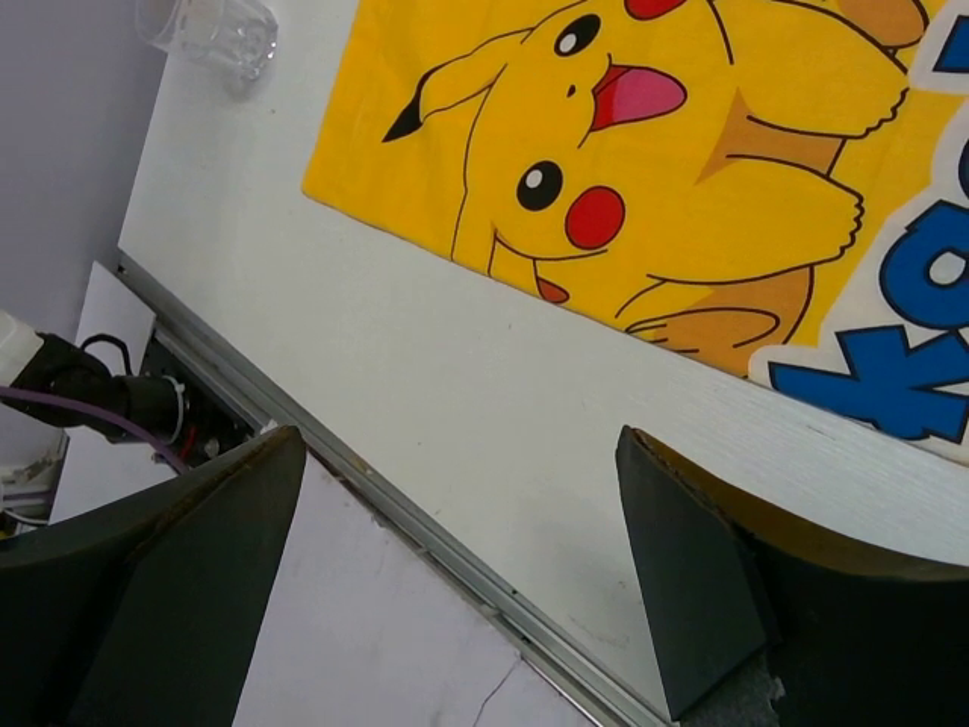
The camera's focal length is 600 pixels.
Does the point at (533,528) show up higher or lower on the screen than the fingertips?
Lower

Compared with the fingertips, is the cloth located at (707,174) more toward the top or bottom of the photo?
Top

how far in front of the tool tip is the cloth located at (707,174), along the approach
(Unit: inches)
About 7.0 inches

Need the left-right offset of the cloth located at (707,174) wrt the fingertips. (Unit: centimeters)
Right by 11.4 centimeters

